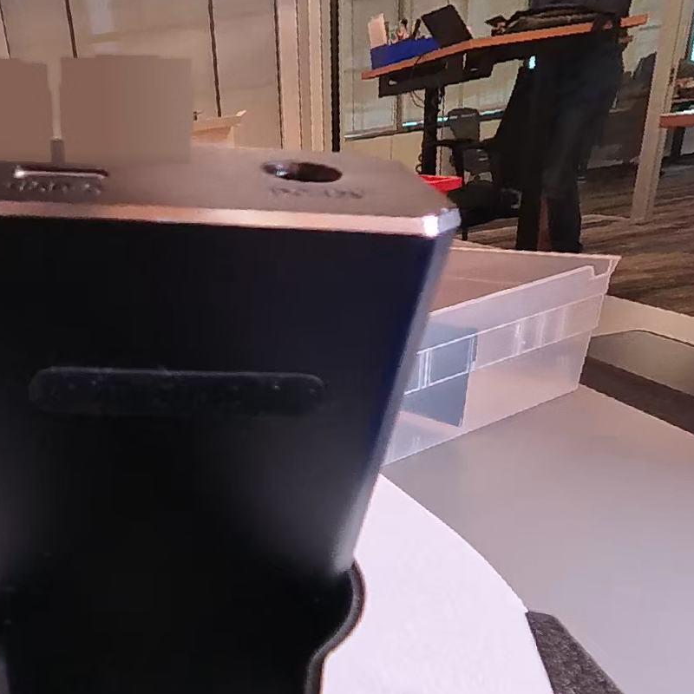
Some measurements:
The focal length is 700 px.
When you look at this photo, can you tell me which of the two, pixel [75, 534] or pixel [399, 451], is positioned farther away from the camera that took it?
As for pixel [75, 534] and pixel [399, 451], the farther away is pixel [399, 451].
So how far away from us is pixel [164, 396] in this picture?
Pixel [164, 396] has a depth from the camera of 69 mm.
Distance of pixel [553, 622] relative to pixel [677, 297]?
Taking depth into account, pixel [677, 297] and pixel [553, 622] are 4260 mm apart.
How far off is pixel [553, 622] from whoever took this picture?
From the lens, pixel [553, 622] is about 94 mm away.
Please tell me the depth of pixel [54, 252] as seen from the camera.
The range from the camera to pixel [54, 252] is 61 mm.
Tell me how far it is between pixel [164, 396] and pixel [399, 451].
The estimated distance from pixel [399, 451] to pixel [164, 396] is 453 mm.
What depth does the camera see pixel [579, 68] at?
The z-distance from the camera to pixel [579, 68] is 3768 mm.
